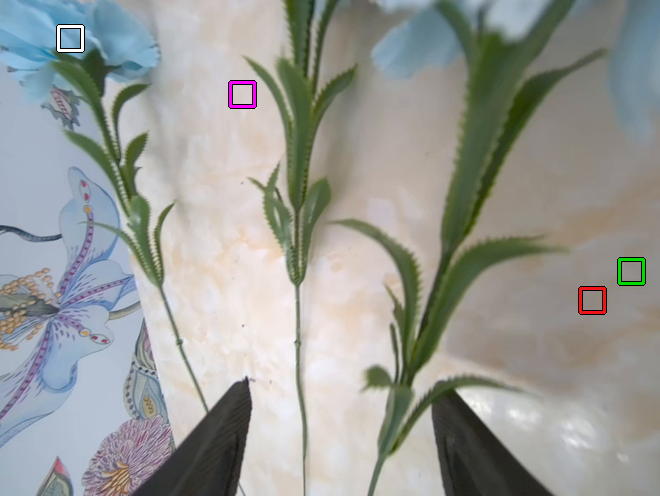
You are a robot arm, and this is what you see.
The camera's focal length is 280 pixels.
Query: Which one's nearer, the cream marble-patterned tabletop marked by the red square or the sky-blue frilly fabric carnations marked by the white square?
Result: Weighing the cream marble-patterned tabletop marked by the red square against the sky-blue frilly fabric carnations marked by the white square for camera distance, the nearer is the cream marble-patterned tabletop.
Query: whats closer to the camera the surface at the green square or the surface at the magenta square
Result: From the camera's viewpoint, the closer of the surface at the green square and the surface at the magenta square is the surface at the green square.
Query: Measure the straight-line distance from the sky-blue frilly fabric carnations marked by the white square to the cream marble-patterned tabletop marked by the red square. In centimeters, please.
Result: Straight-line distance, the sky-blue frilly fabric carnations marked by the white square to the cream marble-patterned tabletop marked by the red square: 22.9 cm.
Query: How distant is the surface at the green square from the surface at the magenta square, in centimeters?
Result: Straight-line distance, the surface at the magenta square to the surface at the green square: 15.8 cm.
